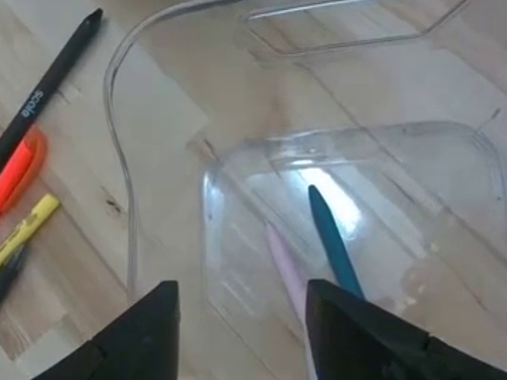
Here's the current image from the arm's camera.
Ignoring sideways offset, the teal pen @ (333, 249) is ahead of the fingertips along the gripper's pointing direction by eleven centimetres.
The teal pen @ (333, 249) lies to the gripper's right.
